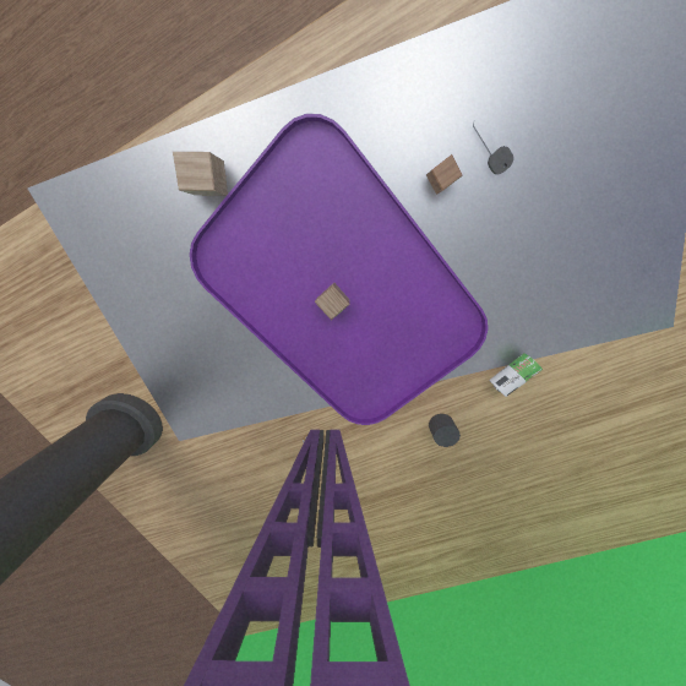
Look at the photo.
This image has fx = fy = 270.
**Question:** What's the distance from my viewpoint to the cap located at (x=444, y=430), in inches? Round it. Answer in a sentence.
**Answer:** Along the camera's viewing axis, the cap located at (x=444, y=430) is 13 inches out.

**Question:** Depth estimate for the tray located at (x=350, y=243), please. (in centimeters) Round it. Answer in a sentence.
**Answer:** The distance between the lens and the tray located at (x=350, y=243) is 29 centimeters.

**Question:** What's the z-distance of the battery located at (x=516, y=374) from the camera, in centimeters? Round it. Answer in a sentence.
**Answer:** The battery located at (x=516, y=374) is at a depth of 31 centimeters.

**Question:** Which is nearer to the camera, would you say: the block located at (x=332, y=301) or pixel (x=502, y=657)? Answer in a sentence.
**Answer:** In the comparison between the block located at (x=332, y=301) and pixel (x=502, y=657), the closer to the camera is the block located at (x=332, y=301).

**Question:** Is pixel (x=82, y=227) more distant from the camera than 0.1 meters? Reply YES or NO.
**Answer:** YES.

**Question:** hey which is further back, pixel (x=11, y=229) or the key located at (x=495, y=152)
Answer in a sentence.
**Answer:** Comparing the key located at (x=495, y=152) and pixel (x=11, y=229), the more distant object is pixel (x=11, y=229).

